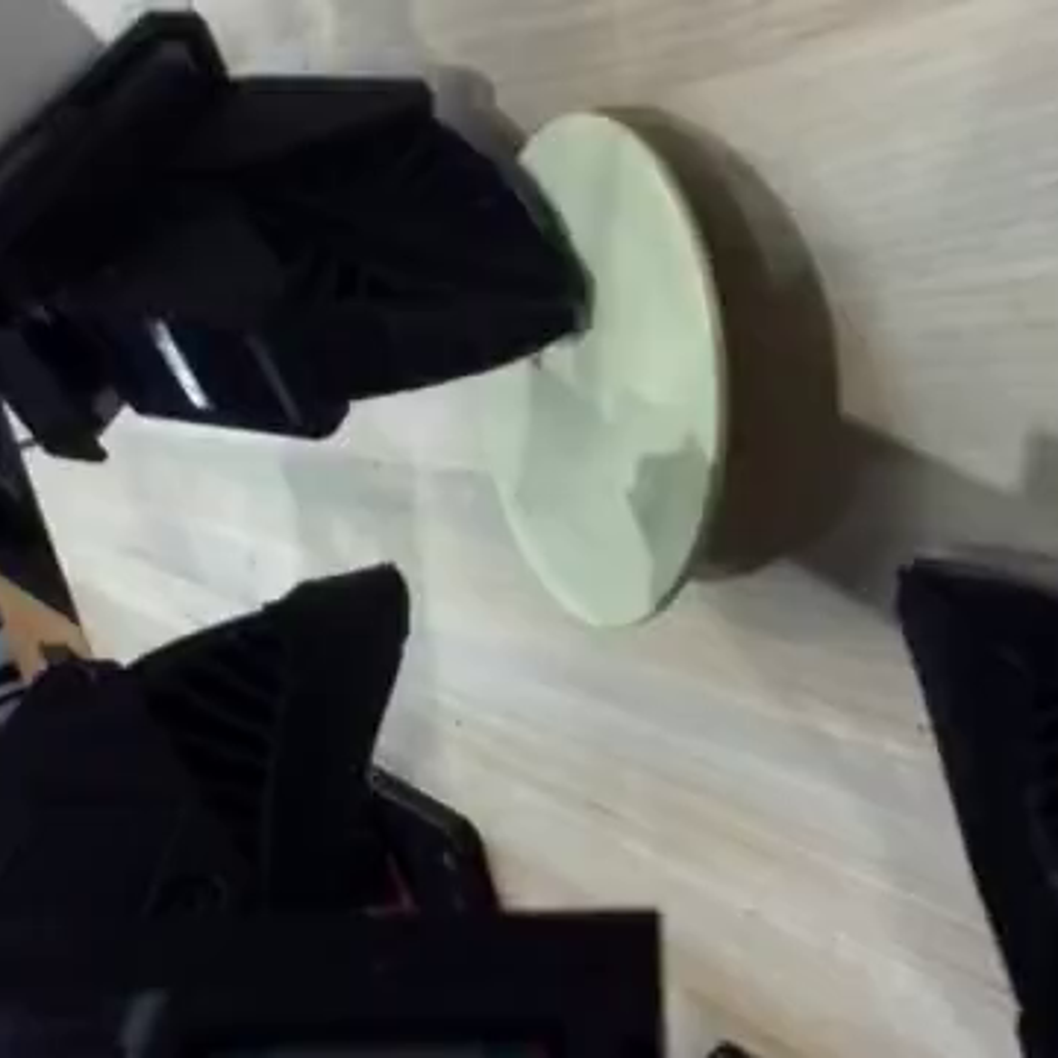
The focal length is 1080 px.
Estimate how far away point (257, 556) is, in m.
0.515
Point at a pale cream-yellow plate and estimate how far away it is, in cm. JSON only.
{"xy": [603, 412], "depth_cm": 24.8}
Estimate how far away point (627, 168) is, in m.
0.217
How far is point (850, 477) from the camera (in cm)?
22.1
